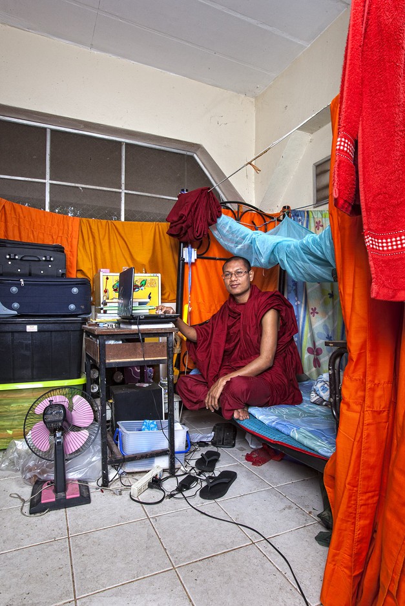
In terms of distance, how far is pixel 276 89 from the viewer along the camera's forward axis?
12.8ft

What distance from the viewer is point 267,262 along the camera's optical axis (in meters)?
2.91

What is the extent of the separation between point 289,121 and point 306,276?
188cm

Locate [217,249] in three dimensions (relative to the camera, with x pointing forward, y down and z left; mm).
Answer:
(3443, -488, -136)

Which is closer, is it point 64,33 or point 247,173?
point 64,33

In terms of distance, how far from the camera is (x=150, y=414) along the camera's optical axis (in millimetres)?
2436

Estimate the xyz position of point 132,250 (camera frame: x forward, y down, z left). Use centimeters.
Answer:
(339, -47, 63)

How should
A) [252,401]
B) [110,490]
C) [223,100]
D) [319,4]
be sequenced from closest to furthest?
[110,490], [252,401], [319,4], [223,100]

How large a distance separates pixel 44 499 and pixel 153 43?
370cm

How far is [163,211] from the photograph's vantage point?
3893mm

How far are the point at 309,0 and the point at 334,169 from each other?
2826mm

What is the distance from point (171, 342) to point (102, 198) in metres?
2.07

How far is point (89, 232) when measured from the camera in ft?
10.7

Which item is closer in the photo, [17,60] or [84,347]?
[84,347]

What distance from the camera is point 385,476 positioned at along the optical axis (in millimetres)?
1157

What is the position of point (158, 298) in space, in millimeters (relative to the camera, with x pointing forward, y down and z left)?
(3232, -42, 378)

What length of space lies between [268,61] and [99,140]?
1822mm

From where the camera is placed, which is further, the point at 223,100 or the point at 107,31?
the point at 223,100

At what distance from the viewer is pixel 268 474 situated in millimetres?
2176

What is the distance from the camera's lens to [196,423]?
311 cm

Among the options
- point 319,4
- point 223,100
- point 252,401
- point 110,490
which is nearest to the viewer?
point 110,490

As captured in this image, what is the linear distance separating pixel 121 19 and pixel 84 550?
3.75 meters

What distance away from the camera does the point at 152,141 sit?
12.5 ft
